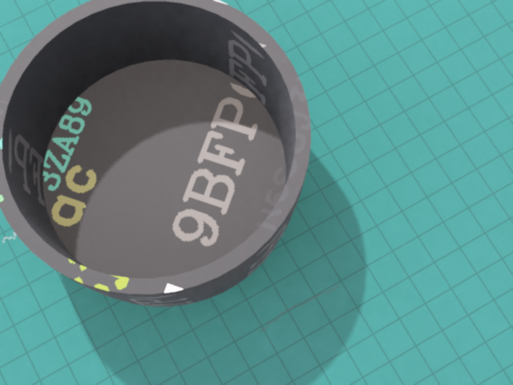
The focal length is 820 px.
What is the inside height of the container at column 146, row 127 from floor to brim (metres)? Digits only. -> 0.037
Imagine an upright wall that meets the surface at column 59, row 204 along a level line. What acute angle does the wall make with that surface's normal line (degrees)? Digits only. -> 0
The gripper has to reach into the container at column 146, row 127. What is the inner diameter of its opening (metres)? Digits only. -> 0.085
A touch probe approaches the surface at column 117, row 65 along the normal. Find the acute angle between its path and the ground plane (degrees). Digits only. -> 6
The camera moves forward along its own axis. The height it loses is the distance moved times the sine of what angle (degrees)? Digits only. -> 74
